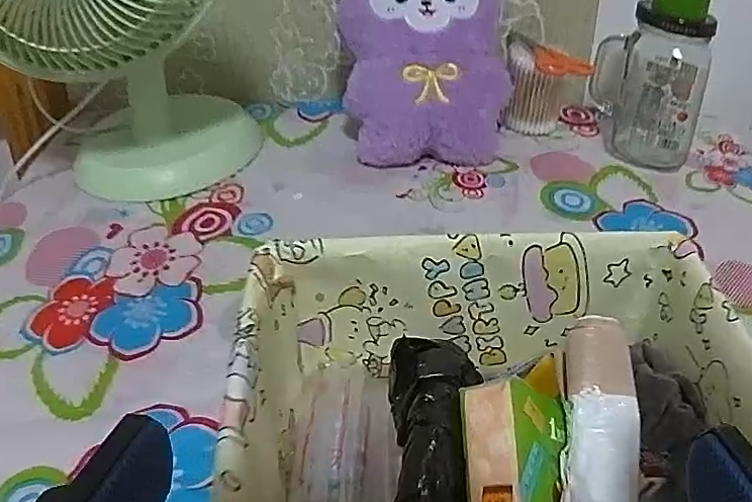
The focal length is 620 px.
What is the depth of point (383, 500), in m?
0.21
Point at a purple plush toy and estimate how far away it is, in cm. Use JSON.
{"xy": [425, 57], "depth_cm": 47.6}
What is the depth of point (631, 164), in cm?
53.4
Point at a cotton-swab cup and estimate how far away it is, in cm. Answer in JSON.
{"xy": [537, 93], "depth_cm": 54.5}
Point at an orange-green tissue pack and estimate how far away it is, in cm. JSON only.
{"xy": [506, 477], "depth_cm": 18.7}
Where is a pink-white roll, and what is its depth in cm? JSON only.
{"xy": [602, 446], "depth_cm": 20.5}
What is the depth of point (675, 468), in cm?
23.2
